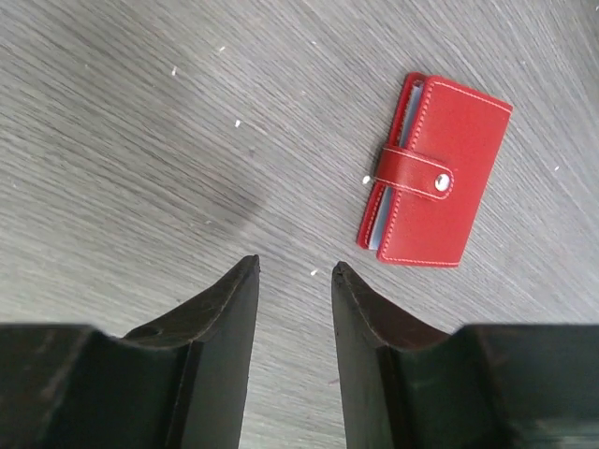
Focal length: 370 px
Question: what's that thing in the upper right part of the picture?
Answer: it's a small red card holder with a strap and a snap button.

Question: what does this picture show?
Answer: a red card holder with a snap strap lies on a grey wood-grain surface, with two dark gripper fingers at the bottom of the frame.

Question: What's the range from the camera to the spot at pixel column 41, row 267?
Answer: The spot at pixel column 41, row 267 has a depth from the camera of 157 millimetres.

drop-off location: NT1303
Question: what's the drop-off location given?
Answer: the drop-off location is NT1303.

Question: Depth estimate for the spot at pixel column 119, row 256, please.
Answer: The photo places the spot at pixel column 119, row 256 at a depth of 169 millimetres.

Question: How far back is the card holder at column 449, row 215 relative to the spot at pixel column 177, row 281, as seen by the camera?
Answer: The card holder at column 449, row 215 is farther from the camera than the spot at pixel column 177, row 281 by 36 millimetres.

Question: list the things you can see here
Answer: red card holder, wood-grain surface, two black gripper fingers

